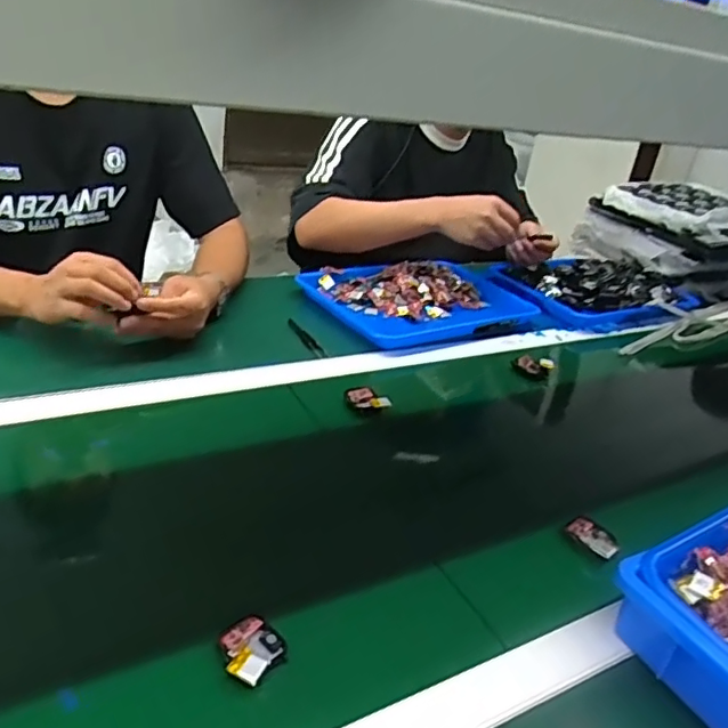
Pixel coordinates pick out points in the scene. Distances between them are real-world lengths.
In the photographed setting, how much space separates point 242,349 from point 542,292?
1.795ft

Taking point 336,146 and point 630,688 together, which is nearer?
point 630,688

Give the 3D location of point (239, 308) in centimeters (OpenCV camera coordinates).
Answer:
(-17.8, -7.9, 94.4)

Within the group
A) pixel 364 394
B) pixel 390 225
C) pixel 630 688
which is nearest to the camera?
pixel 630 688

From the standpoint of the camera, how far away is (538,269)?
3.819 feet

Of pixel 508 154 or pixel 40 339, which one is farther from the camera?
pixel 508 154

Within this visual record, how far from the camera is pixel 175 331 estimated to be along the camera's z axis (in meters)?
0.78

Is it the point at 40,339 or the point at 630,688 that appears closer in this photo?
the point at 630,688

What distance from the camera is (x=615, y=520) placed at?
0.97 metres

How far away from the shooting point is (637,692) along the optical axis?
0.48m

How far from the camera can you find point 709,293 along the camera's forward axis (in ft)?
4.18

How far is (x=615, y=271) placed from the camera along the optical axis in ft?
4.07

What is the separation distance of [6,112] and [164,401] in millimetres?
464

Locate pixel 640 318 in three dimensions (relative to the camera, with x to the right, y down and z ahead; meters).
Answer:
(0.474, -0.077, 1.132)

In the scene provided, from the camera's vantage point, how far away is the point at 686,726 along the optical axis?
46.1 cm

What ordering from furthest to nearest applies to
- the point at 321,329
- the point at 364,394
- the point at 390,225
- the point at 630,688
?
1. the point at 390,225
2. the point at 321,329
3. the point at 364,394
4. the point at 630,688

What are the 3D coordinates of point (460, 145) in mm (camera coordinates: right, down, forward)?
(186, -421, 1275)

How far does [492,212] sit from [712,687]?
0.70 m

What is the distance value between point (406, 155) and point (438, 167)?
0.275 feet

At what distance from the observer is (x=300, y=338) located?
88.6 centimetres

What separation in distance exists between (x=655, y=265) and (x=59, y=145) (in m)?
1.06

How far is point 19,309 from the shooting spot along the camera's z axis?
0.76 m

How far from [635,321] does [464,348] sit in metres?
0.37
